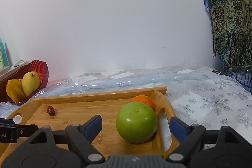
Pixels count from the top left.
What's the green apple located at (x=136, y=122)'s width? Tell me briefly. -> 5.6 centimetres, roughly.
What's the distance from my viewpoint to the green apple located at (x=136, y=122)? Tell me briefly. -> Looks like 17.1 centimetres.
